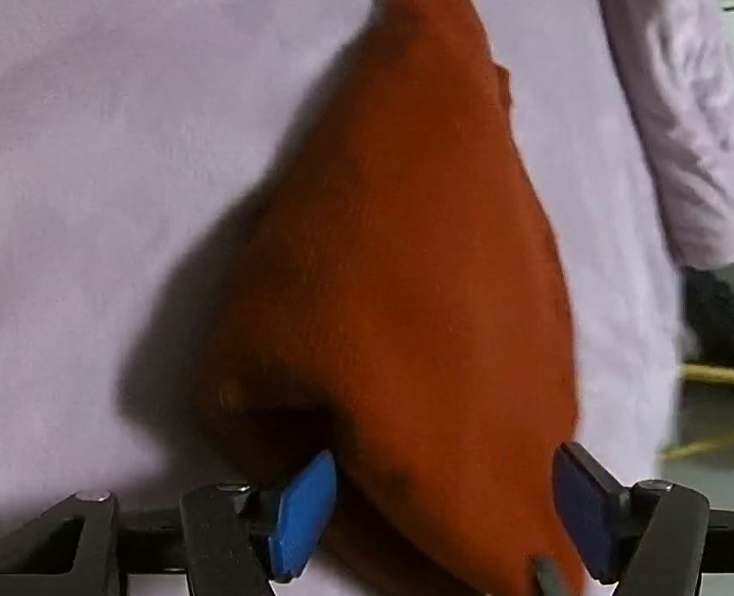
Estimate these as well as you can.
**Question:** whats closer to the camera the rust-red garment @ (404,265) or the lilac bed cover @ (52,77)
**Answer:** The lilac bed cover

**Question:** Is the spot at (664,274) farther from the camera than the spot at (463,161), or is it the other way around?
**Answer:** The spot at (664,274)

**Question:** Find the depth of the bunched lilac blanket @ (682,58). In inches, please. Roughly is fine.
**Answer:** 31 in

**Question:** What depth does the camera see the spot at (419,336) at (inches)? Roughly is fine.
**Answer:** 7 in

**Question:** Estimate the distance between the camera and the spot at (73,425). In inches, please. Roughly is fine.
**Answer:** 5 in

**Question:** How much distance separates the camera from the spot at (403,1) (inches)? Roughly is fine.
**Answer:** 10 in

